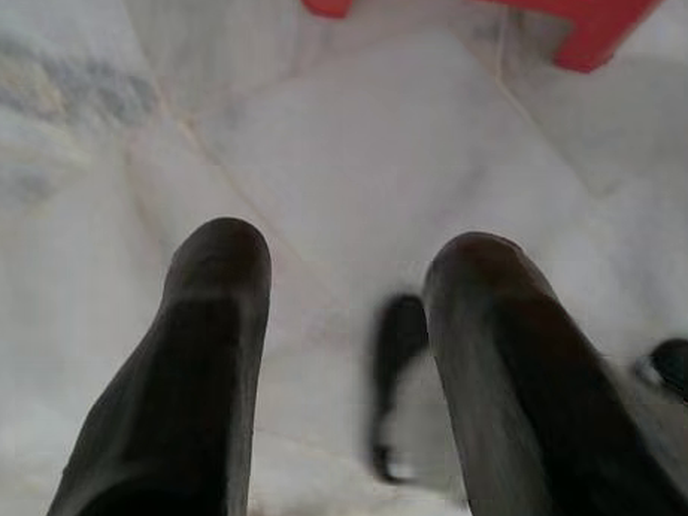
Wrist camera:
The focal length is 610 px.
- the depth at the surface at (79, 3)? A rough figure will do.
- 0.66 m.
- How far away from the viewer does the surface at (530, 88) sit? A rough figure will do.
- 0.66 m.
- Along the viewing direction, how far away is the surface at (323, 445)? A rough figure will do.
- 0.69 m.
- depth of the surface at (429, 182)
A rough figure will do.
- 0.67 m.
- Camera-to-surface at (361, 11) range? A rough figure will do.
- 0.66 m.
